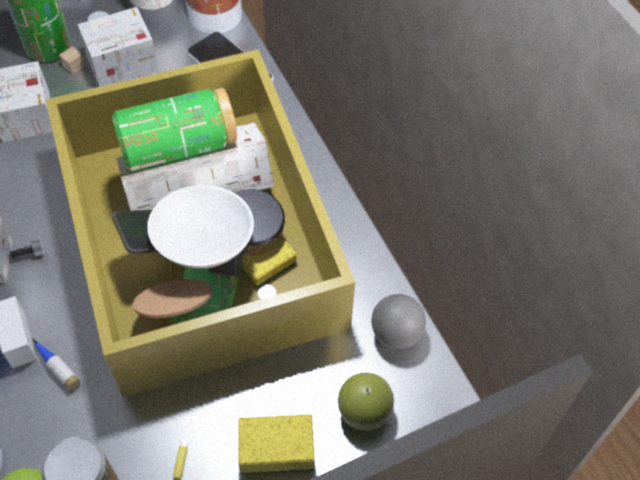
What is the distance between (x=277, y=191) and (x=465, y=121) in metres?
0.369

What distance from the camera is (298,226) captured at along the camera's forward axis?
122.5cm

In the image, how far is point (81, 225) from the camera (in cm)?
108.3

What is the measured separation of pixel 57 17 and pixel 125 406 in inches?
24.41

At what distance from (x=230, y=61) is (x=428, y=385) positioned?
52.1 cm

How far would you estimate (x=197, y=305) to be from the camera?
1.069 metres

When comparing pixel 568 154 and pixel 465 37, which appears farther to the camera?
pixel 465 37

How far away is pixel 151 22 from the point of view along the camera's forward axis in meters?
1.425

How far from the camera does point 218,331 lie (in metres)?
1.031

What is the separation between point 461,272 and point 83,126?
0.784m

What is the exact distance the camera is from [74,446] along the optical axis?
929 millimetres

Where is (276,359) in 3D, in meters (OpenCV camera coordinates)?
(-0.055, 0.152, 1.119)

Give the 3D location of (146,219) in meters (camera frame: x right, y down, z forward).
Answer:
(-0.223, -0.026, 1.135)

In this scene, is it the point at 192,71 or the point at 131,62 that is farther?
the point at 131,62

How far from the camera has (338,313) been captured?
3.594ft

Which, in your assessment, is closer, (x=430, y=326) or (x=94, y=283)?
(x=94, y=283)

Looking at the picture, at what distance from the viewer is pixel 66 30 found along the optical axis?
1.379 m

